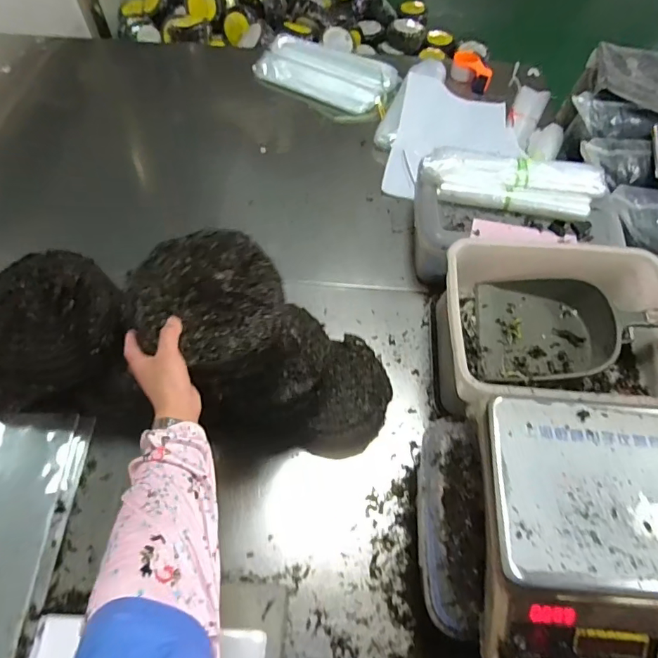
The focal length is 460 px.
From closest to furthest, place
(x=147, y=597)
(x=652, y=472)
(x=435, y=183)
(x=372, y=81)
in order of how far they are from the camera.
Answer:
(x=147, y=597)
(x=652, y=472)
(x=435, y=183)
(x=372, y=81)

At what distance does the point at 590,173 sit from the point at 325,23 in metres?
1.926

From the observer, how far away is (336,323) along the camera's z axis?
103.0cm

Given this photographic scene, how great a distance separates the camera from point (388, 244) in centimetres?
114.7

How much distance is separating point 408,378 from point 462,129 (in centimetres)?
83.3

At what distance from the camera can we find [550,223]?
961mm

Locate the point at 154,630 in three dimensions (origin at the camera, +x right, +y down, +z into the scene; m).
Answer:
(-0.115, 0.199, 0.305)

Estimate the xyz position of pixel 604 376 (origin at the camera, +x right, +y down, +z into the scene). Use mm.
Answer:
(496, 85, 830)

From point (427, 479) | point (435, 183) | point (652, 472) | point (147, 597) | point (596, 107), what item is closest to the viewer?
point (147, 597)

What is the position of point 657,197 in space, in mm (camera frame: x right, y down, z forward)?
(720, -289, 1013)

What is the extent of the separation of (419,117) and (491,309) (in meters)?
0.718

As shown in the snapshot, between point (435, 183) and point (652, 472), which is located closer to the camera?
point (652, 472)

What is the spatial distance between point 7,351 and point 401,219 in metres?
0.883

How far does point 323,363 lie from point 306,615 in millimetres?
408

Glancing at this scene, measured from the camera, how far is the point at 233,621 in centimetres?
69.2

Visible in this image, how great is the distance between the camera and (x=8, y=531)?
0.797 m

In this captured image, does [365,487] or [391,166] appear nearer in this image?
[365,487]

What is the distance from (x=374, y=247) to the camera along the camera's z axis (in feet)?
3.750

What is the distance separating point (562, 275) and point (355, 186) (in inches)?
23.65

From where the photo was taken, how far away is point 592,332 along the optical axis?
2.801ft

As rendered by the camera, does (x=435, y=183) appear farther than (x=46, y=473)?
Yes

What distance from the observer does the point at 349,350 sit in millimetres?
893

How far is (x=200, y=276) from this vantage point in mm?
604
